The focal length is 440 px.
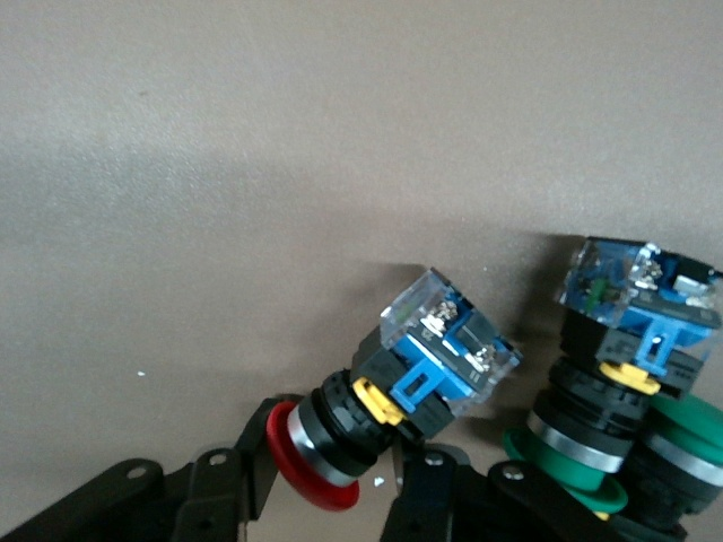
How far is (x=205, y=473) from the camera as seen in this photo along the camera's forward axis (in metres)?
0.111

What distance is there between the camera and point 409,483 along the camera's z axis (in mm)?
104

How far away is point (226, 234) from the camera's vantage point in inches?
5.81

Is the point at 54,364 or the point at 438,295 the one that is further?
the point at 54,364

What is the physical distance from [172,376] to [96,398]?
3.0 cm

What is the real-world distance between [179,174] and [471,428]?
13.4 centimetres

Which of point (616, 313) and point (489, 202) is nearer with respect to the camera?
point (616, 313)

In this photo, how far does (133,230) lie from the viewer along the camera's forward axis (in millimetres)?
148

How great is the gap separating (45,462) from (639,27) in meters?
0.253

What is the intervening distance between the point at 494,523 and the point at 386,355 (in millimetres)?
47

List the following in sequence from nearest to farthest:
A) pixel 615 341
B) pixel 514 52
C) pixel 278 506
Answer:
1. pixel 615 341
2. pixel 514 52
3. pixel 278 506

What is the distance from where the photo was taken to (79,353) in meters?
0.155

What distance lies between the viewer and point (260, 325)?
152mm

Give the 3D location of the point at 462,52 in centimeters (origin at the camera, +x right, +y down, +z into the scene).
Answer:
(3.1, -7.1, 13.8)

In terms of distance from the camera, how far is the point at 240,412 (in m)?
0.157

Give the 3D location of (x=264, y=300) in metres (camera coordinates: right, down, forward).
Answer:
(-0.034, 0.009, 0.151)

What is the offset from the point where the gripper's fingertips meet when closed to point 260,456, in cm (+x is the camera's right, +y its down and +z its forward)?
(-2.0, -0.9, -3.6)

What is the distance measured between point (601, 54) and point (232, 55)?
11.7 cm

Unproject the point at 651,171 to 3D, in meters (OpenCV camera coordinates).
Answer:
(0.094, -0.034, 0.142)

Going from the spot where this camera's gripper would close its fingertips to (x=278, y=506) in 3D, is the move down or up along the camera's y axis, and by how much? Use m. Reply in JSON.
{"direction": "down", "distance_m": 0.024}

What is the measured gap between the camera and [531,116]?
0.141m

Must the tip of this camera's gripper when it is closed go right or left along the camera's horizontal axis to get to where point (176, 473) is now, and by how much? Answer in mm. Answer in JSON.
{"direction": "left", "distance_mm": 41}

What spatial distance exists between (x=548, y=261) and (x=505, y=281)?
16 mm

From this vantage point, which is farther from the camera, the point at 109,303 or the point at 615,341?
the point at 109,303

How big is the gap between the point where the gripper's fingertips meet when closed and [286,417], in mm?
38

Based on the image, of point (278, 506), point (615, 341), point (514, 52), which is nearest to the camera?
point (615, 341)

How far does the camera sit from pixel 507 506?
0.100 metres
